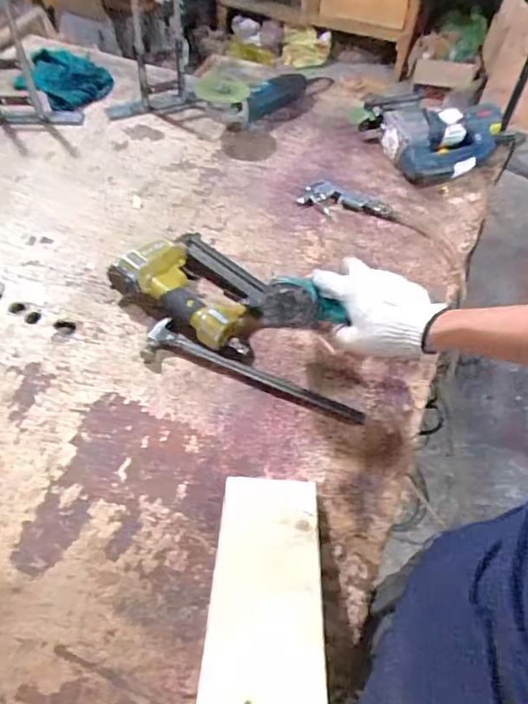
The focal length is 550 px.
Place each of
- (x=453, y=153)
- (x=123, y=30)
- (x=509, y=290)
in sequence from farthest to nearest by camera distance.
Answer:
1. (x=123, y=30)
2. (x=509, y=290)
3. (x=453, y=153)

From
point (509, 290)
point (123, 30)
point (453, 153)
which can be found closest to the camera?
point (453, 153)

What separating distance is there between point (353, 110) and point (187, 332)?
2.071ft

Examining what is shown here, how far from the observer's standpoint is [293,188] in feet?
3.08

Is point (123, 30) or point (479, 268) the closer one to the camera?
point (479, 268)

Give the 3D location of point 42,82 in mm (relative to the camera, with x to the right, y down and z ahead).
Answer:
(-457, -555, 1116)

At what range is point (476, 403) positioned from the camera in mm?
1522

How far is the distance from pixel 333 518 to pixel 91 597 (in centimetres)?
26.5

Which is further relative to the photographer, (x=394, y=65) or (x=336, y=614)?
(x=394, y=65)

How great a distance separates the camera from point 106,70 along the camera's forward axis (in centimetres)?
114.9

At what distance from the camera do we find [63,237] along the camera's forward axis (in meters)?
0.86

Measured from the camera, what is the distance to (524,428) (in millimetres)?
1484

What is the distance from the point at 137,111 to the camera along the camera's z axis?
3.503 feet

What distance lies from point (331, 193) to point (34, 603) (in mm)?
717

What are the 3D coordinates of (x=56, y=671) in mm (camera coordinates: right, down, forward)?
(-192, 296, 499)

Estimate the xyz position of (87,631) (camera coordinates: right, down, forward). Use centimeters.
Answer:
(-17.0, 26.9, 52.1)

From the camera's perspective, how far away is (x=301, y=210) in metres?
0.91

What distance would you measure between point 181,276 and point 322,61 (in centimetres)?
212.1

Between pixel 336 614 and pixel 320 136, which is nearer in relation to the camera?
pixel 336 614

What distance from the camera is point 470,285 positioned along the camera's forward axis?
1.73 meters

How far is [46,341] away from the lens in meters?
0.73

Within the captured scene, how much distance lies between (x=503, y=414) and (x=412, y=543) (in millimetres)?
461

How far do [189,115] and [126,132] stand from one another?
0.412 ft
